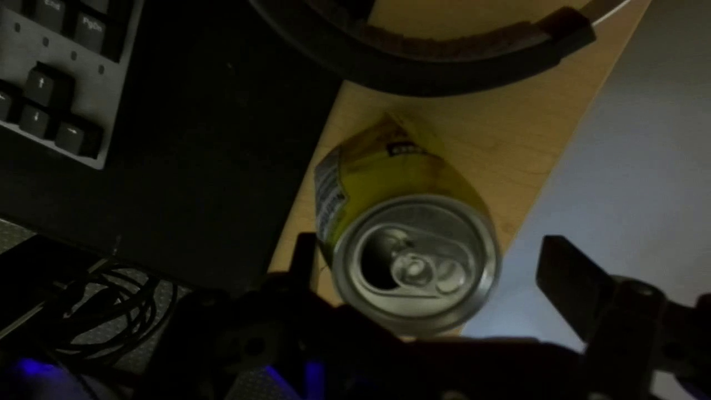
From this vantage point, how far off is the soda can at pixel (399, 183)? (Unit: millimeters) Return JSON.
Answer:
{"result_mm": 129}
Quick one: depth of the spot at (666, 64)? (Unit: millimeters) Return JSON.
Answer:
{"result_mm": 647}
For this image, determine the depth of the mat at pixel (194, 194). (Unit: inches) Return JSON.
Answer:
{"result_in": 9.9}
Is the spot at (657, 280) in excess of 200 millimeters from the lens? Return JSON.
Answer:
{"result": true}
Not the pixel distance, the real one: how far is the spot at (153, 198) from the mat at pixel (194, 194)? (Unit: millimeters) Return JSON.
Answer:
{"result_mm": 25}
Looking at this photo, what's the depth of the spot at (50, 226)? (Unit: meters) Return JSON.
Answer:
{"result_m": 0.260}
